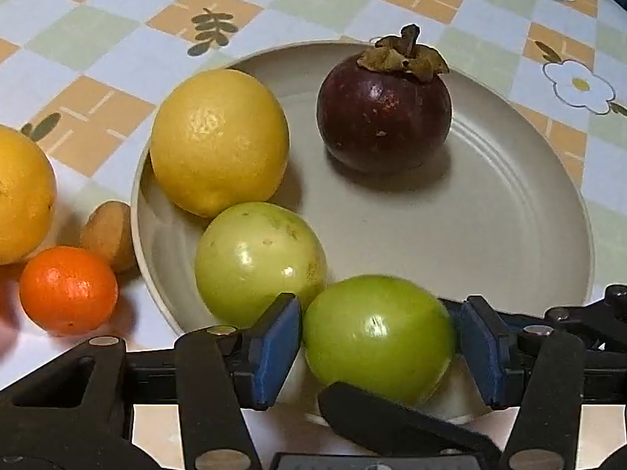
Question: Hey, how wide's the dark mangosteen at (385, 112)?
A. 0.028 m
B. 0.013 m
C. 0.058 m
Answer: C

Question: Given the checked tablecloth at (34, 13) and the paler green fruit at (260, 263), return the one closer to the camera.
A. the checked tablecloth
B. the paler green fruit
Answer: B

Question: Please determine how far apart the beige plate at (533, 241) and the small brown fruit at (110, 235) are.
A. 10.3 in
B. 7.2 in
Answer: B

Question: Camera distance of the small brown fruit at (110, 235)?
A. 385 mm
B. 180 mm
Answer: B

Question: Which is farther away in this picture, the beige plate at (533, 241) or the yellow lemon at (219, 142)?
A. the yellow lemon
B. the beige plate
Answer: B

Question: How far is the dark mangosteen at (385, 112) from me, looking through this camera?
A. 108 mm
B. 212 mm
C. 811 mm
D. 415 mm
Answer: B

